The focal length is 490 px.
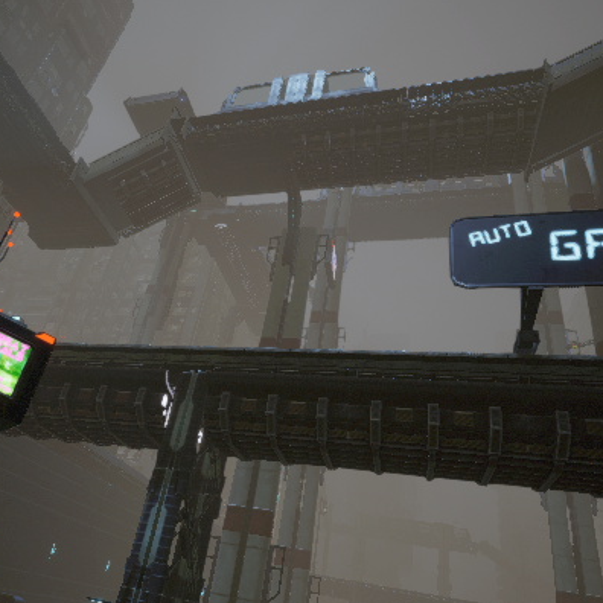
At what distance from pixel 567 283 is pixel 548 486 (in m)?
5.18

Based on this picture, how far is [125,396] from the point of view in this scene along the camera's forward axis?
45.0ft

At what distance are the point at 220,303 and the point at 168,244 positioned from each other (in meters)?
28.2

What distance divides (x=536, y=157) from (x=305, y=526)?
2492 cm

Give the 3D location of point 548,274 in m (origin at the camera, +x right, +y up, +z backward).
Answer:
(5.05, 0.49, -10.89)

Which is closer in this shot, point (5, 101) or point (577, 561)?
point (5, 101)

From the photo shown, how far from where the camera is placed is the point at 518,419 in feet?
38.0

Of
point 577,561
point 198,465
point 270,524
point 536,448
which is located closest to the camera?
point 536,448

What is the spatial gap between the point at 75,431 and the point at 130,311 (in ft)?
189

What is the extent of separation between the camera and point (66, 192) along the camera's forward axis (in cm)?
2898

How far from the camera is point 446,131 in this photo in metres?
25.9

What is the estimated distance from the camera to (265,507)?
20958mm

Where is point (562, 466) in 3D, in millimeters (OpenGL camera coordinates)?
(5781, -3769, -11399)

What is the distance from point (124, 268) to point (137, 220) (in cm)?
4907

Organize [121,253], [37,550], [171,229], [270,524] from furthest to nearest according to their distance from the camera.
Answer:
[121,253]
[171,229]
[37,550]
[270,524]

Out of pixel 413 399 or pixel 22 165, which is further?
pixel 22 165

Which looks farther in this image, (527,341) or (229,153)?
(229,153)

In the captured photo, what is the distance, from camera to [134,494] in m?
34.0

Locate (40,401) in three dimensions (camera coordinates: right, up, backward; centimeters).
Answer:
(-835, -318, -1443)

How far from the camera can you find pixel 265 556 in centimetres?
1989

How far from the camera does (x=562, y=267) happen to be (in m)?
10.9

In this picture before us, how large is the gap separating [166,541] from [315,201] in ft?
134

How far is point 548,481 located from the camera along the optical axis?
1206 cm
